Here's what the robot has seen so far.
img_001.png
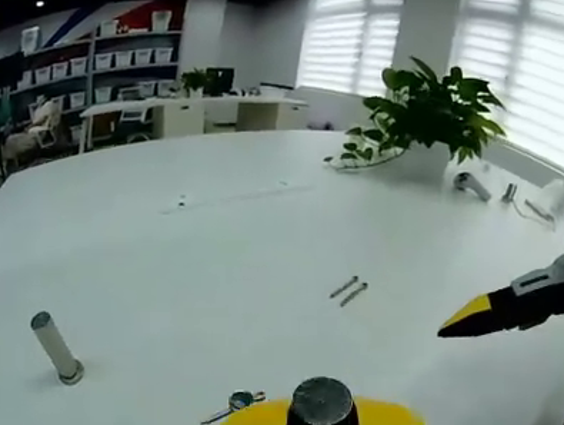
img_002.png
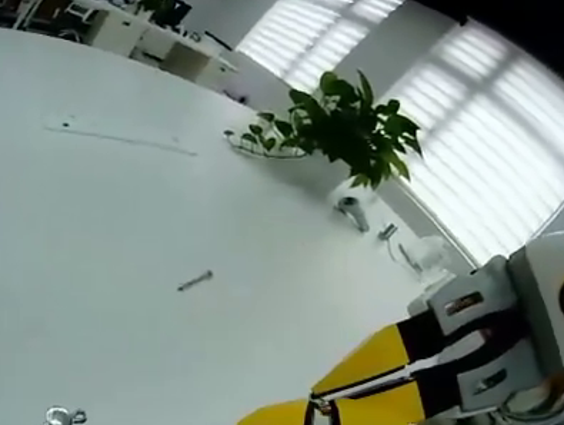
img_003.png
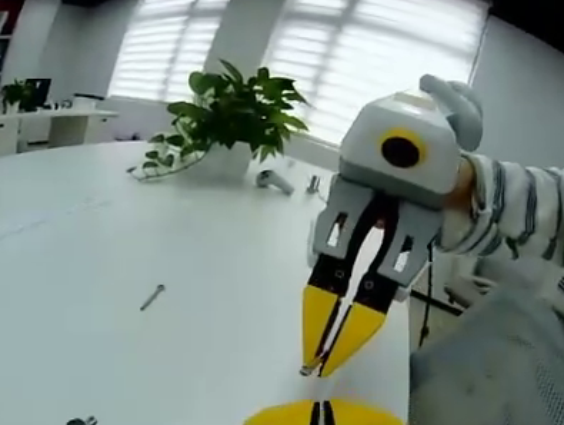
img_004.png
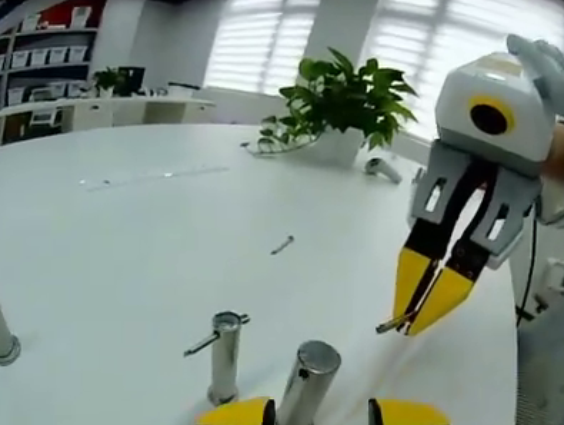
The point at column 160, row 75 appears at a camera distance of 183.1 inches.
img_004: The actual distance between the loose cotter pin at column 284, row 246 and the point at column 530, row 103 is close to 11.2 inches.
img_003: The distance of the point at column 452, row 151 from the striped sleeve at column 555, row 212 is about 8.1 inches.
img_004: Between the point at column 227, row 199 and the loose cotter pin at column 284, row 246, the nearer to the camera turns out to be the loose cotter pin at column 284, row 246.
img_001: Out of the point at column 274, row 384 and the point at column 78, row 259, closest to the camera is the point at column 274, row 384.
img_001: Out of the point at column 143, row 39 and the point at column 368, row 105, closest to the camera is the point at column 368, row 105.
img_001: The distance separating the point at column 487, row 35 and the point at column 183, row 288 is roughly 110.2 inches.
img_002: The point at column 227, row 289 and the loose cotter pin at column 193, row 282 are 1.6 inches apart.
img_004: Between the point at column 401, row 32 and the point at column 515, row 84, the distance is 108.7 inches.
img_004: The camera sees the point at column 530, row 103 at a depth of 4.3 inches.
